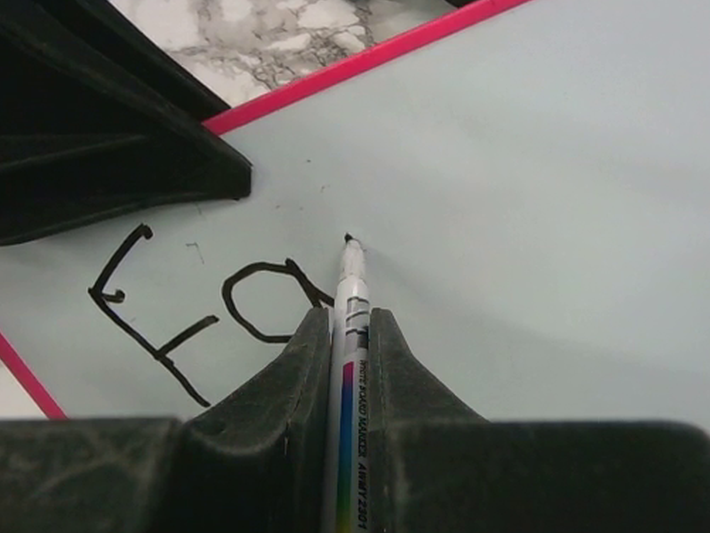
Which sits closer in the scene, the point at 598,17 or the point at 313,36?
the point at 598,17

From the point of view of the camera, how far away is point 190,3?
559mm

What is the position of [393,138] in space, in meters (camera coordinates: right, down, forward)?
(0.012, -0.041, 0.175)

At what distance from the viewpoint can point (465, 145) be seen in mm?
177

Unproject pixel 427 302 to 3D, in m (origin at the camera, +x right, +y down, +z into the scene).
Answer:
(0.026, 0.013, 0.200)

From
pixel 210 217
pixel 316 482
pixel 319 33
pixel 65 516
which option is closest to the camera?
pixel 65 516

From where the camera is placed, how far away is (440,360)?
0.210 meters

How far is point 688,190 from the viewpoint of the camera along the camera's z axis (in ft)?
0.609

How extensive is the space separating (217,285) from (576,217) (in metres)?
0.125

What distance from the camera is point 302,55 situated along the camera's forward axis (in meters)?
0.491

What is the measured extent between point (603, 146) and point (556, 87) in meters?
0.026

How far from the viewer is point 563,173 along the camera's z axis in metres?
0.182

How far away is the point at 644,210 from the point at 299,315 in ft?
0.414

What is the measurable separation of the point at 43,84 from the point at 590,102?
0.155 meters

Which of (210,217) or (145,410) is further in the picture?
(145,410)

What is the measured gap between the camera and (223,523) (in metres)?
0.052

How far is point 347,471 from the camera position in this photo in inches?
3.73

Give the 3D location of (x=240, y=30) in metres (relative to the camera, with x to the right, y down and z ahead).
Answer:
(-0.109, -0.224, 0.524)

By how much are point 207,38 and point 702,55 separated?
46.9 centimetres

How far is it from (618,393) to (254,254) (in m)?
0.153

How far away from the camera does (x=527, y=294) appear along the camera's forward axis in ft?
0.657

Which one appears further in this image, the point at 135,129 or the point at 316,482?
the point at 135,129

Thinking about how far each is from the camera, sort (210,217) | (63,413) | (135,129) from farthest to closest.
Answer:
(63,413), (210,217), (135,129)
